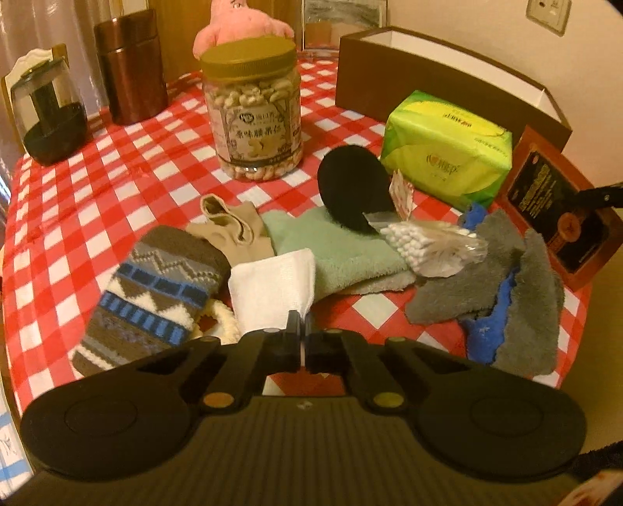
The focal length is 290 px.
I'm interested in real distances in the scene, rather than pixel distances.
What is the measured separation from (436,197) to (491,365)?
0.190 m

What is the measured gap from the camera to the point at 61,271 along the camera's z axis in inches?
8.62

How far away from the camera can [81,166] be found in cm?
32.6

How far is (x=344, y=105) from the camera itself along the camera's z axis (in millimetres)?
413

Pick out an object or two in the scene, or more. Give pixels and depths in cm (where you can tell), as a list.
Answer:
- mint towel (343, 249): 20.7 cm
- cashew jar (253, 113): 24.3 cm
- beige sock (230, 230): 22.3 cm
- folded white cloth (273, 290): 16.6 cm
- grey-and-blue fuzzy cloth (502, 288): 18.1 cm
- glass pot (47, 117)

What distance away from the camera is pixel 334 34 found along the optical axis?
0.539 meters

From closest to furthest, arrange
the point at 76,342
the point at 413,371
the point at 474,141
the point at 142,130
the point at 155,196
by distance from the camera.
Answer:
the point at 413,371
the point at 76,342
the point at 474,141
the point at 155,196
the point at 142,130

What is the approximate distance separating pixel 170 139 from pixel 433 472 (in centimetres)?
43.0

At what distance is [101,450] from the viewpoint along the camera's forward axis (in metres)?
0.035

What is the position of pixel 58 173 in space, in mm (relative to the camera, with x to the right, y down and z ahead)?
(-376, -112, 317)

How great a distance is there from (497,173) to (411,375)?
0.241 m

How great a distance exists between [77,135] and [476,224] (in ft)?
1.850

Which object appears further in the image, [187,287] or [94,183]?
[94,183]

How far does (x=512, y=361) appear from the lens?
0.158 m

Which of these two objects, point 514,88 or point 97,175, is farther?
point 514,88

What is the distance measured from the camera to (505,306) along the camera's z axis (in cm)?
17.3

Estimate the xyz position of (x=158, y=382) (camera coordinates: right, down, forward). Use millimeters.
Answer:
(-37, 35, 62)

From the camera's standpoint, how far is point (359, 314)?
0.217m
